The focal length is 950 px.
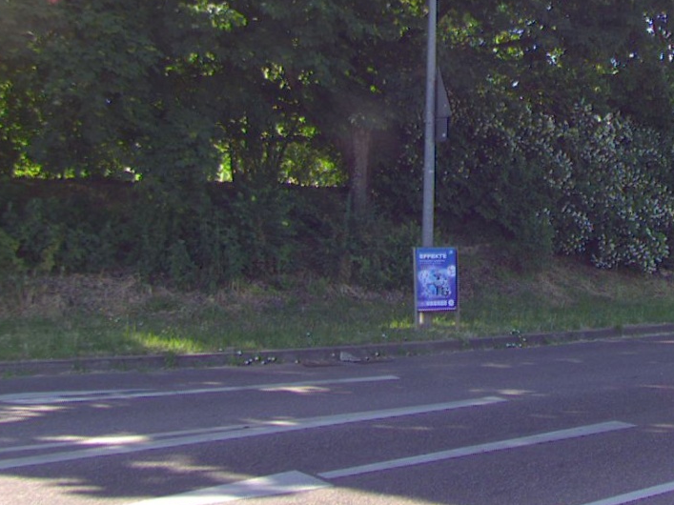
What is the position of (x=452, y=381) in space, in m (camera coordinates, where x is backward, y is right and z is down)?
(-9.77, 1.21, 1.29)

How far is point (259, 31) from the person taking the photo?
553 inches

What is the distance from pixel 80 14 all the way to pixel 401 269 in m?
6.57

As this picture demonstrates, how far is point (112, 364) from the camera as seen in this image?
1091cm

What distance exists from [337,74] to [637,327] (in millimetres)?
6037

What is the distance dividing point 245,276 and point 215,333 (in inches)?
122

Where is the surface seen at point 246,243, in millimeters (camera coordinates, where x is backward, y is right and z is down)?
(-15469, -1416, -143)

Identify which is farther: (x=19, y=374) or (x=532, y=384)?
(x=19, y=374)

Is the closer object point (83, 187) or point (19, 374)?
point (19, 374)

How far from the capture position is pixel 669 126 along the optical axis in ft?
78.1

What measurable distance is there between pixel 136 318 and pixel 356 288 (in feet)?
12.8

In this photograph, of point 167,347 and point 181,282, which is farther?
point 181,282

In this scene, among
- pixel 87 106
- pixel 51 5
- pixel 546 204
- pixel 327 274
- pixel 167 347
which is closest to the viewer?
pixel 167 347

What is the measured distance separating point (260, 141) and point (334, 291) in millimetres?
5006

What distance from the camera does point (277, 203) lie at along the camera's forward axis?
677 inches

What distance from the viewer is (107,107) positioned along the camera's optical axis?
13.1 m

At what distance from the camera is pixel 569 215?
19.6 meters

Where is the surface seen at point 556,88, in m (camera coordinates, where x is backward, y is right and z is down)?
(-18.22, 4.33, -3.11)

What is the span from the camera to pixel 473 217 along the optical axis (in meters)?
19.7

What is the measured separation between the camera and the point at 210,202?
17386 mm

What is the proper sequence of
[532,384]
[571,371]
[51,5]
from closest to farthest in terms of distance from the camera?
[532,384] → [571,371] → [51,5]

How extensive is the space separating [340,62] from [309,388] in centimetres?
619

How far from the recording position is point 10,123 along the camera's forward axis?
18605 mm
